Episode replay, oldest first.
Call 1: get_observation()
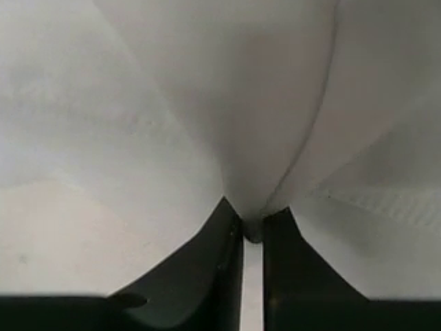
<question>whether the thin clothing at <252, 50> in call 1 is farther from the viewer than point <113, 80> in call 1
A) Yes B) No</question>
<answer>B) No</answer>
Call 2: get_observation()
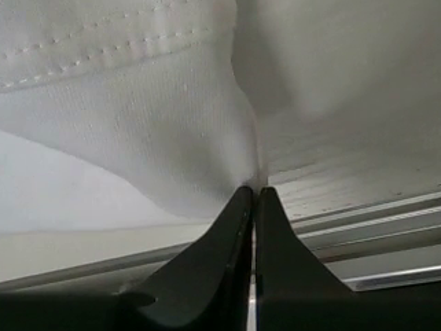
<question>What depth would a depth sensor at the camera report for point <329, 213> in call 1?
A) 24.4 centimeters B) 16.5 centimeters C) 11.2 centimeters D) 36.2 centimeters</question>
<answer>B) 16.5 centimeters</answer>
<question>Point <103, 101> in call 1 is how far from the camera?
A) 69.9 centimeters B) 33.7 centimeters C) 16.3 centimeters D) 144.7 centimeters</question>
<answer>C) 16.3 centimeters</answer>
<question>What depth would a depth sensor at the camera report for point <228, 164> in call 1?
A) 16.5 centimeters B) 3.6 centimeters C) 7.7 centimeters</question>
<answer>A) 16.5 centimeters</answer>
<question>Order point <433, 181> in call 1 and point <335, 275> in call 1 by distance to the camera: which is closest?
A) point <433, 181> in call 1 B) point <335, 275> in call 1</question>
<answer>B) point <335, 275> in call 1</answer>
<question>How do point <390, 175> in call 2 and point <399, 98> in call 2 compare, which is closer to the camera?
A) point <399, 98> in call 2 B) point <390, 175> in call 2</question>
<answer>A) point <399, 98> in call 2</answer>
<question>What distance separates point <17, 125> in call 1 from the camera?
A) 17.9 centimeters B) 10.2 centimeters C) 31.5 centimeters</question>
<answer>A) 17.9 centimeters</answer>
